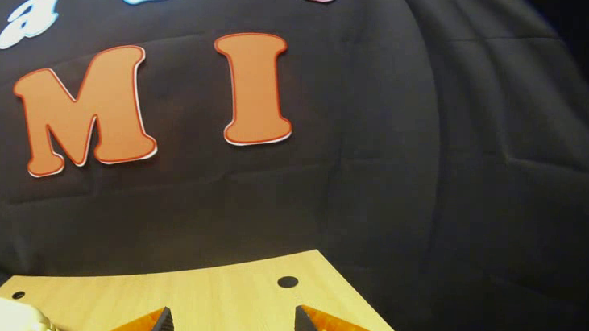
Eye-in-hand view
Camera-to-spot at x=71, y=35 range? -> Close to 0.368 meters.
From where this photo was taken, how far away is the spot at x=309, y=18? -> Its depth is about 0.579 meters.
Are the camera and the spot at x=139, y=251 less than 0.4 meters apart? (yes/no) -> no
Distance, the spot at x=242, y=64 to the spot at x=57, y=121? -> Best guess: 0.464 meters.
Judging by depth only, is the spot at x=242, y=64 nearer to the viewer than the spot at x=353, y=281? (yes/no) -> yes
Which is closer: the spot at x=57, y=121, the spot at x=355, y=146? -> Closer: the spot at x=57, y=121
